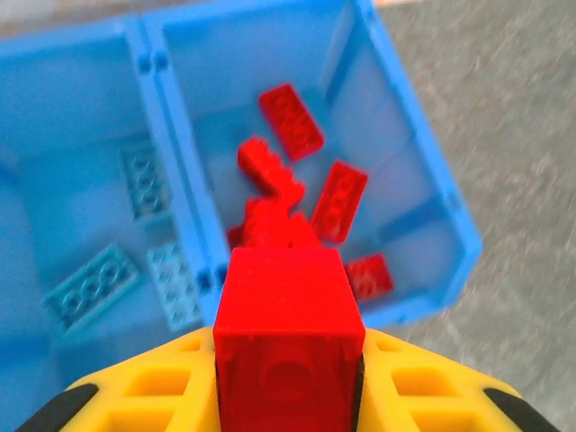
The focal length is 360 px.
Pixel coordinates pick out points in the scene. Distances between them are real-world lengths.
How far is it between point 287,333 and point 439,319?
0.278 metres

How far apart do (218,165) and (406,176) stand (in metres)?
0.160

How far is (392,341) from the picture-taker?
0.269 feet

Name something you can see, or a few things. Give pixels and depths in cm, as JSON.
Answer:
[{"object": "central wall", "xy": [176, 180], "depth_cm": 19.6}, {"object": "red lego", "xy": [288, 328], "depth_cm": 7.2}]

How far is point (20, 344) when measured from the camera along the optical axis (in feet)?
0.763

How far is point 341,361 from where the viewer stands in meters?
0.073

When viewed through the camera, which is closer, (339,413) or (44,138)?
(339,413)

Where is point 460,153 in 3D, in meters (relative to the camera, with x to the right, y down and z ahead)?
(0.174, -0.062, 0.346)

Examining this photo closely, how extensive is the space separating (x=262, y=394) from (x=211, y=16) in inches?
8.99

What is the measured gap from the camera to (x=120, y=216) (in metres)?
0.297

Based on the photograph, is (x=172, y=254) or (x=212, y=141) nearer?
(x=172, y=254)

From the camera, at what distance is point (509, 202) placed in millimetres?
339

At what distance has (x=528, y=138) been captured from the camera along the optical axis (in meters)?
0.358

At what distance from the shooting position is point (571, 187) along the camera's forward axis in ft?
1.147

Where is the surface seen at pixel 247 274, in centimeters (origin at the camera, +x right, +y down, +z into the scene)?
(-0.9, 1.5, 8.9)

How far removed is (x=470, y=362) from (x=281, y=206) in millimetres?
211

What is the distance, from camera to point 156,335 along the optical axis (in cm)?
27.7

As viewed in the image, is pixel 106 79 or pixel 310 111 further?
pixel 310 111
